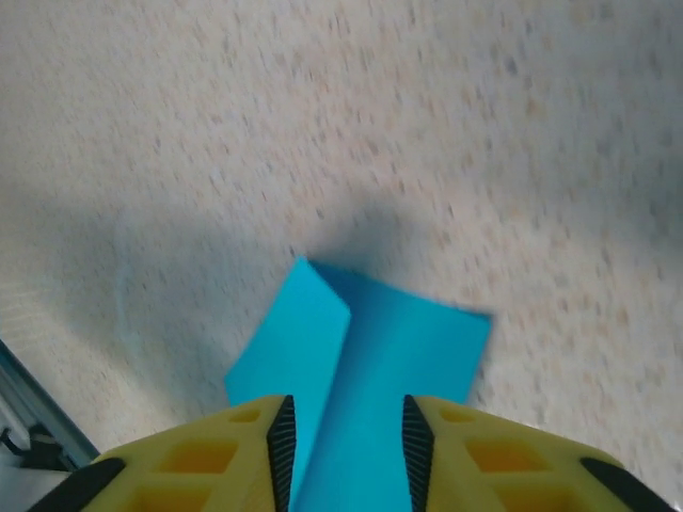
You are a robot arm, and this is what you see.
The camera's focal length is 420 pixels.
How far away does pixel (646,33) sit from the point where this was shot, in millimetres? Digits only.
117

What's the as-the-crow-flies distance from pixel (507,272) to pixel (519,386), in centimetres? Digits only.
4.2

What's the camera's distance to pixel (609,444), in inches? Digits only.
5.3

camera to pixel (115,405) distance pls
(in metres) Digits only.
0.362

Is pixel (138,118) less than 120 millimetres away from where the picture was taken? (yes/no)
no

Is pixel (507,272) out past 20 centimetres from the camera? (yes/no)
no

